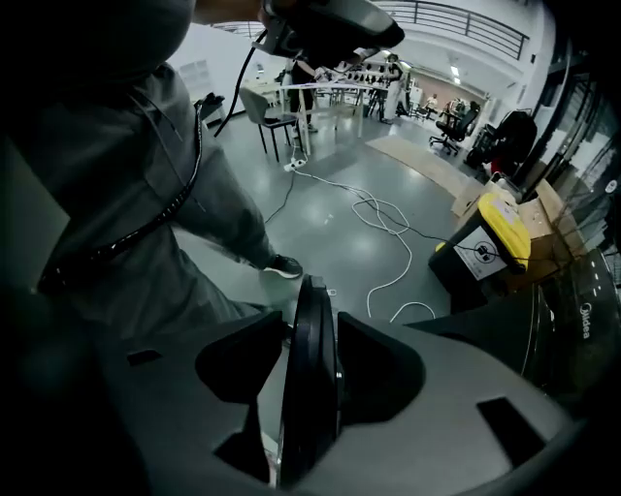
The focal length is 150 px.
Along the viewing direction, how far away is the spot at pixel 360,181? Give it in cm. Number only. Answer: 130.7
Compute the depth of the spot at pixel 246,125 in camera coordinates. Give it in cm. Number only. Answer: 255.0
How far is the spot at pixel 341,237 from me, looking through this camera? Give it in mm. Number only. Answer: 988
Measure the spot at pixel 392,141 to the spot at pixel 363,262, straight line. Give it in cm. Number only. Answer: 227.0
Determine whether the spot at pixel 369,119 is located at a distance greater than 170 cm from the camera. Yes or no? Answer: yes
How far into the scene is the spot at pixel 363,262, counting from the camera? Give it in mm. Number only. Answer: 893
